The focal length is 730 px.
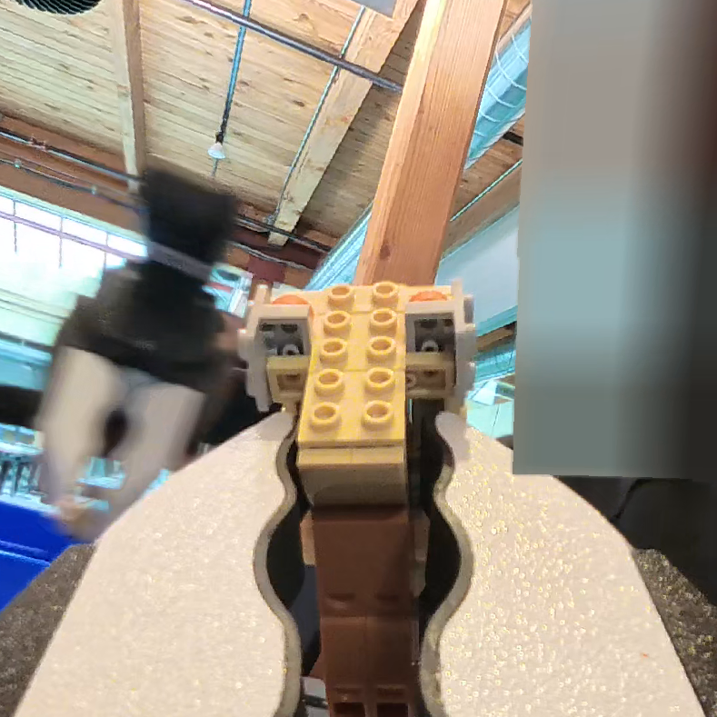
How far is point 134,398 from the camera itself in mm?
370

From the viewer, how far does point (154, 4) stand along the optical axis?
14.558ft

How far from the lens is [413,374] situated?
12.6cm

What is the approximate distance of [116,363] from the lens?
0.380 m

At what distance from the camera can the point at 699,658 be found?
0.240 ft

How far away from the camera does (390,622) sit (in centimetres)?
11.5
